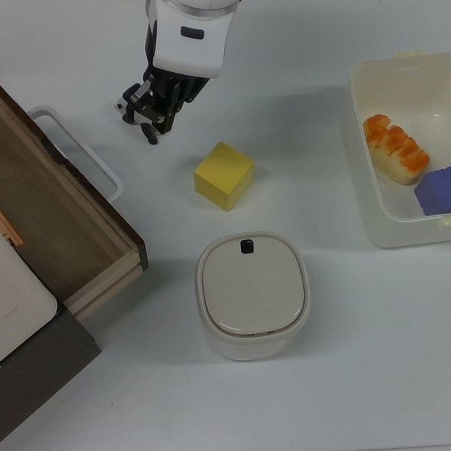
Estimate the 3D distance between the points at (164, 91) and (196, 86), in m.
0.062
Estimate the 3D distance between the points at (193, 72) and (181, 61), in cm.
1.6
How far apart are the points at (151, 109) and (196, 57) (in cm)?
14.6
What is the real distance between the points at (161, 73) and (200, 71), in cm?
9.2
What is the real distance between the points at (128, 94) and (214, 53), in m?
0.142
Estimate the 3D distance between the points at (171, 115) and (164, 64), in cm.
18.5
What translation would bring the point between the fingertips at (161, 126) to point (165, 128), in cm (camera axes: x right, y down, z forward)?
0.7, 0.4, -1.3
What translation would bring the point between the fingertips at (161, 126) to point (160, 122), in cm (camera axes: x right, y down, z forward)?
0.2, -0.1, -2.6
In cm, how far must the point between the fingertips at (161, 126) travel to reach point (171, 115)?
3.2
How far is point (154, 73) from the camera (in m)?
0.653
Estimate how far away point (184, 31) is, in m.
0.563
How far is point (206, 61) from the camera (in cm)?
56.2
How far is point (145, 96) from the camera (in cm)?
67.6
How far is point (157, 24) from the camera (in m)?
0.560
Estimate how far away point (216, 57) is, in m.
0.566
